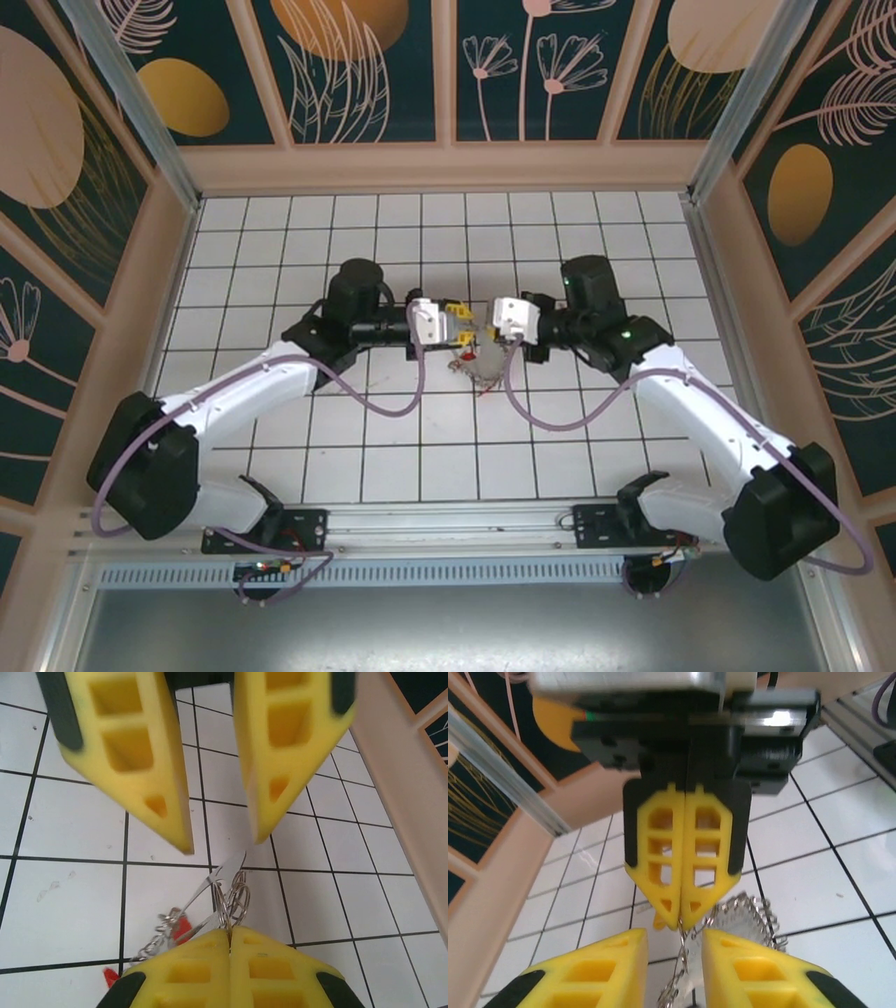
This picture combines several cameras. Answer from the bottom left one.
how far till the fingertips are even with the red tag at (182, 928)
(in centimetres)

15 centimeters in the pointing direction.

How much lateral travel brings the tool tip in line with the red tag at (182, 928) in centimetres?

Roughly 5 centimeters to the left.

